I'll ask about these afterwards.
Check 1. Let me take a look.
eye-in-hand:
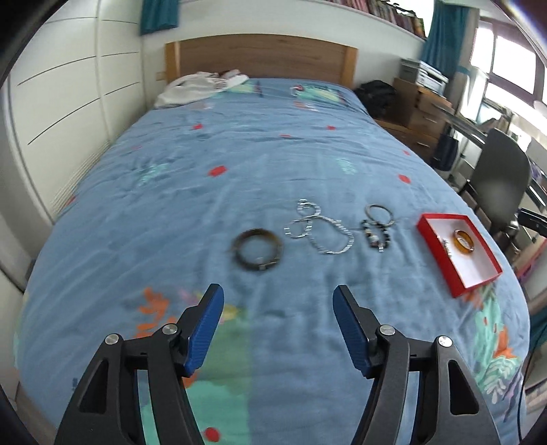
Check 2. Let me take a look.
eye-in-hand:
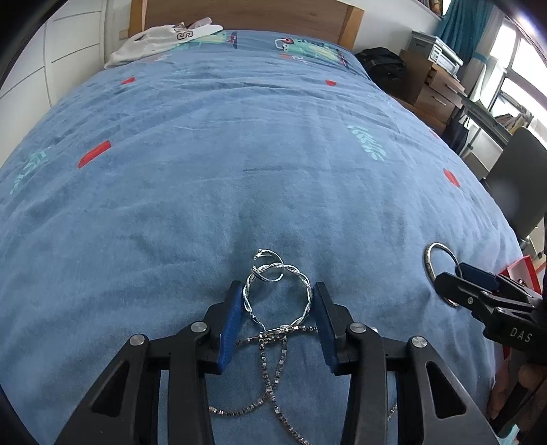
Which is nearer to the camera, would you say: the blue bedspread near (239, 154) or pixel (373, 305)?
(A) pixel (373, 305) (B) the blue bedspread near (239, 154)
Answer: (A) pixel (373, 305)
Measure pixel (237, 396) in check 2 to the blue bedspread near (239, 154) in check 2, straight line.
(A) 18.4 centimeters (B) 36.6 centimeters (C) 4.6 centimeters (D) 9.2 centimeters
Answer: (A) 18.4 centimeters
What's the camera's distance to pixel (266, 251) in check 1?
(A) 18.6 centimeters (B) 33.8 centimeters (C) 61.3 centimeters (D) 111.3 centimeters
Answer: (B) 33.8 centimeters
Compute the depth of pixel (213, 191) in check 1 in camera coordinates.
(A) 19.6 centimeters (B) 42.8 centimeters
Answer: (B) 42.8 centimeters
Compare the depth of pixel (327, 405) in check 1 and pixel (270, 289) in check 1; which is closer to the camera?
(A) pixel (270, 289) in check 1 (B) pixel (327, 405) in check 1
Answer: (B) pixel (327, 405) in check 1
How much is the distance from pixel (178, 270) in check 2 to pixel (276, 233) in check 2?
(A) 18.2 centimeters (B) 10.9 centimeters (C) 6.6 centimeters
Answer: (C) 6.6 centimeters
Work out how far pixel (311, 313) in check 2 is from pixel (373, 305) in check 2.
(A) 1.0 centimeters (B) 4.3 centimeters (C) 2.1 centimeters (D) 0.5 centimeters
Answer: (B) 4.3 centimeters
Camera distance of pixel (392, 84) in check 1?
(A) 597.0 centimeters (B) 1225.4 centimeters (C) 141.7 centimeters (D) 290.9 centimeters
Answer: (C) 141.7 centimeters
